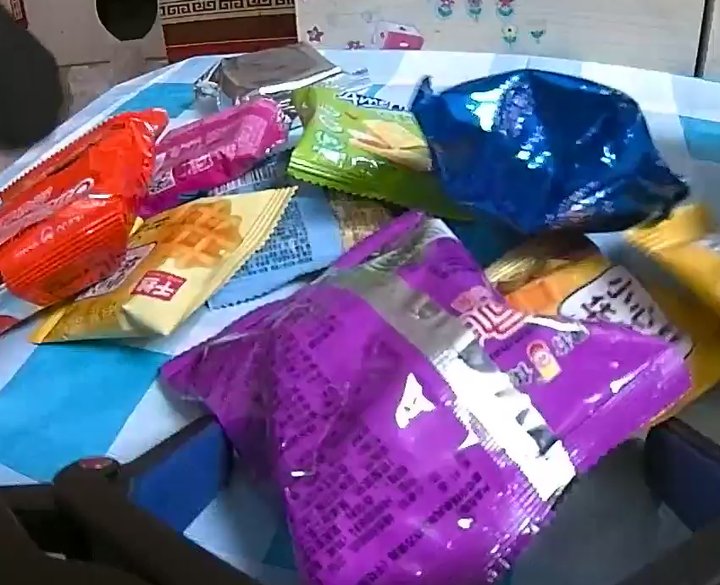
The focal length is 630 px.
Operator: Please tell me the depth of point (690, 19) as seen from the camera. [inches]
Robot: That's 12.4 in.
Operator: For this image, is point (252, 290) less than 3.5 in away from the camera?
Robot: No.
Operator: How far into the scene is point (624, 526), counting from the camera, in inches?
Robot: The camera is 5.0 in from point (624, 526).
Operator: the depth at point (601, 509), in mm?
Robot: Close to 132 mm.
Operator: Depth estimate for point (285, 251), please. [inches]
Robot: It's about 8.0 in away.
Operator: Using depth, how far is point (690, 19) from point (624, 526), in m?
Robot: Roughly 0.317 m in a straight line.
